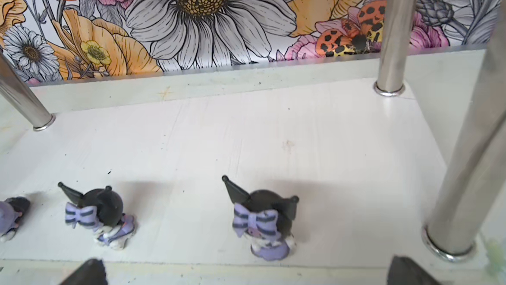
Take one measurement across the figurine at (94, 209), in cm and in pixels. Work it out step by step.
Actual size ~ 6.8 cm
Opposite edges: (61, 188), (133, 233)
Size in pixels = sqrt((133 - 61)**2 + (233 - 188)**2) = 85 px
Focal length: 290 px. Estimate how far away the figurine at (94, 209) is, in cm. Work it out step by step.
Distance from the camera = focal length * actual size / size in pixels = 290 * 6.8 / 85 = 23.2 cm
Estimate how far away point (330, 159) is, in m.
0.267
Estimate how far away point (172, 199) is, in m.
0.274
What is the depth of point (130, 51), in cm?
60.1
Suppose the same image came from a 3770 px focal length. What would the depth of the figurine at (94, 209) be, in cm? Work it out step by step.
Distance from the camera = focal length * actual size / size in pixels = 3770 * 6.8 / 85 = 301.6 cm
